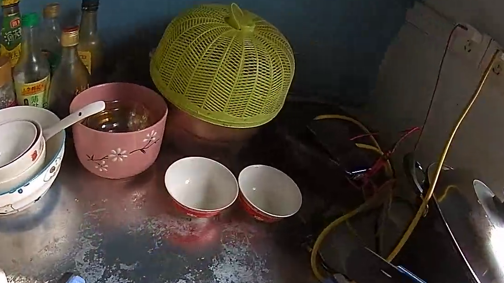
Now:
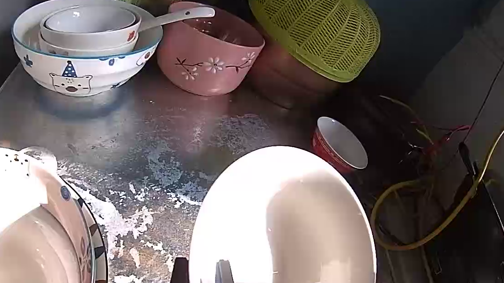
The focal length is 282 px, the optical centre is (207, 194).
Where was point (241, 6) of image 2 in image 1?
[146, 71]
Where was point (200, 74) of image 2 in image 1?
[110, 165]
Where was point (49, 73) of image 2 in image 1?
out of view
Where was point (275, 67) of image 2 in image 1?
[187, 129]
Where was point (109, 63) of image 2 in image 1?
[19, 192]
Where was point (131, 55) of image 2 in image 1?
[36, 177]
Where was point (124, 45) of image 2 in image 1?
[31, 166]
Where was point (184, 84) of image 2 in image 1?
[101, 174]
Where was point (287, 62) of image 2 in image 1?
[195, 123]
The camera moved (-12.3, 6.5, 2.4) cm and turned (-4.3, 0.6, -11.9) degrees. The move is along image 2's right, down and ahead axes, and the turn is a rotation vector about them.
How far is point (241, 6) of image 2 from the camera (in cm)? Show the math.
Match in image 1: (146, 71)
Lens distortion: too large to triangulate
Depth by eye ≈ 43.8 cm
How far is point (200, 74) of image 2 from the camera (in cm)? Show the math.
Match in image 1: (110, 165)
Lens distortion: too large to triangulate
Depth by eye ≈ 36.8 cm
